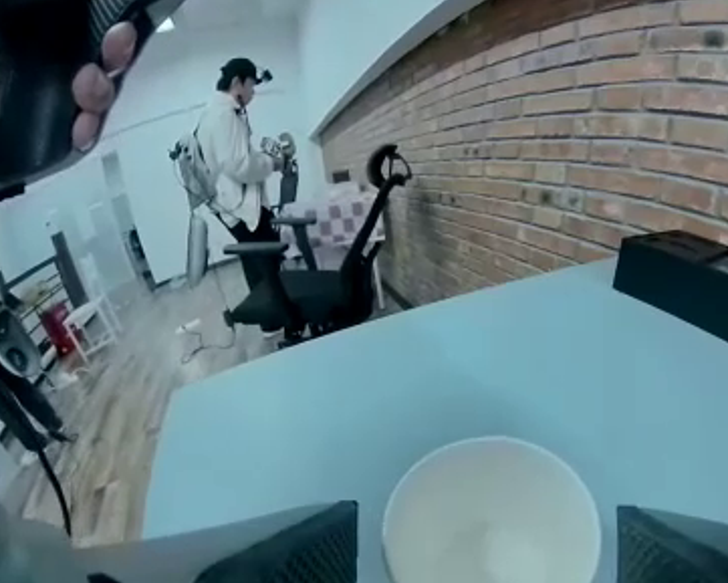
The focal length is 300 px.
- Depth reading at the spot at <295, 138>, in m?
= 4.08
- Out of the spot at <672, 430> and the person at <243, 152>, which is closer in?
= spot at <672, 430>
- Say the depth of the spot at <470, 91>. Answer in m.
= 0.92
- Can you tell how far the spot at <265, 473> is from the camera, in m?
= 0.21
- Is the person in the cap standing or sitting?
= Standing
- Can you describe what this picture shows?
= A pale round bowl-like object sits on a light blue table between dark gripper jaws, with an office chair, a brick wall and a person in a cap and light jacket beyond.
